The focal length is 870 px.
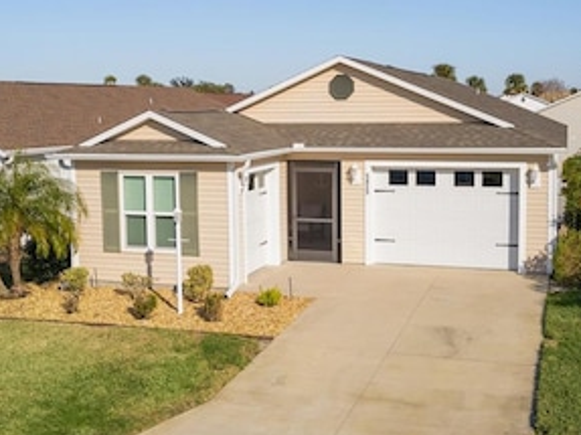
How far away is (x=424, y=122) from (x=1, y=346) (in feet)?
33.4

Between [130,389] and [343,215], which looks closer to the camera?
[130,389]

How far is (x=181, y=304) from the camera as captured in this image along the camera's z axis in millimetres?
14542

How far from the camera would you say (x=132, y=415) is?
1037 cm

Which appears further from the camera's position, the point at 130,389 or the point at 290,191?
the point at 290,191

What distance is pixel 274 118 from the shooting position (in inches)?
797

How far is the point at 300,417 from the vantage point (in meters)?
10.3

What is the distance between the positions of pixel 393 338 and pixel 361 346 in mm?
630

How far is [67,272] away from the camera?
1595 cm

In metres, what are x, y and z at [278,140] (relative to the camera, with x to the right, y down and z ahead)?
(-0.26, -1.64, 18.53)

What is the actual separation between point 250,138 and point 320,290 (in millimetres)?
3536

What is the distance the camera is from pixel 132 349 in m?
12.9

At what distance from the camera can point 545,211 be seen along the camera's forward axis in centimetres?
1717

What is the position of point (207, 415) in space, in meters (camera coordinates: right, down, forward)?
(-0.98, 2.33, 10.39)

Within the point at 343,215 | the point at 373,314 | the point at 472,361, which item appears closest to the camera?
the point at 472,361

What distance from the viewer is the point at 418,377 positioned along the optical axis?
11.5 m

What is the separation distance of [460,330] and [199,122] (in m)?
6.90

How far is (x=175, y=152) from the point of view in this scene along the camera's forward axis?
15944 mm

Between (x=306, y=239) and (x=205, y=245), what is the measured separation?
346 centimetres

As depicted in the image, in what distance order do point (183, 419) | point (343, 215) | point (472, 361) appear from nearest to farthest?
point (183, 419) < point (472, 361) < point (343, 215)

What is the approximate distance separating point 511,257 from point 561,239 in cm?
105

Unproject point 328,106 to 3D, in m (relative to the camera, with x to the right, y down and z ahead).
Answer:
(0.87, -2.52, 19.72)

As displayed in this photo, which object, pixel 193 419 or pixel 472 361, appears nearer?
pixel 193 419
